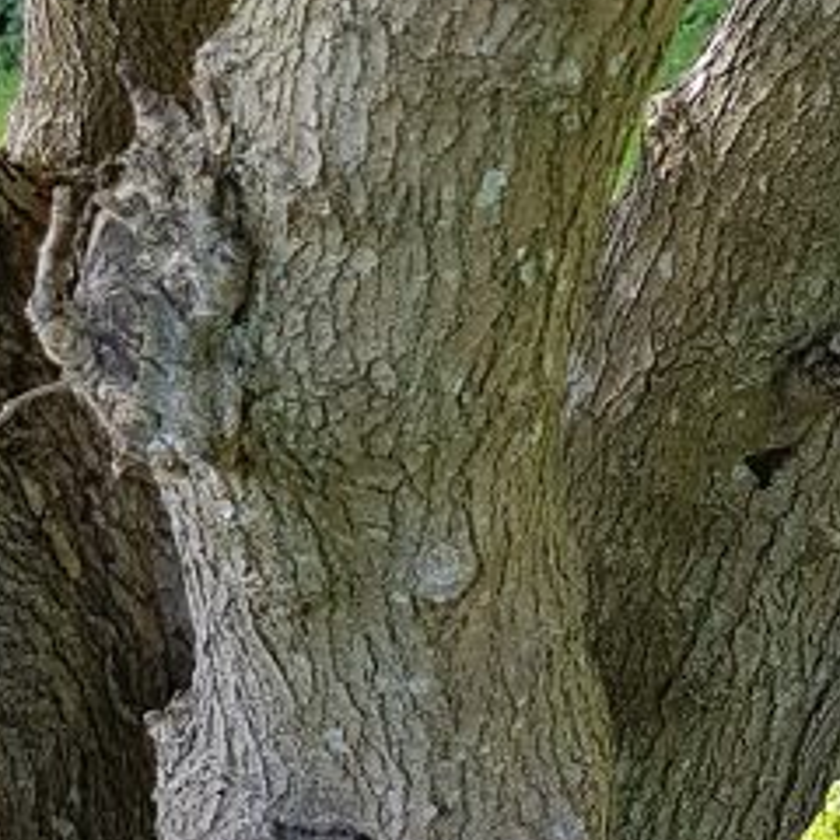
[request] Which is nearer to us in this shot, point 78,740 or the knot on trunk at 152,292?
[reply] knot on trunk at 152,292
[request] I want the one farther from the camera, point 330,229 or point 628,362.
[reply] point 628,362
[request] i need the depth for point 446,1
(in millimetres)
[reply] 895
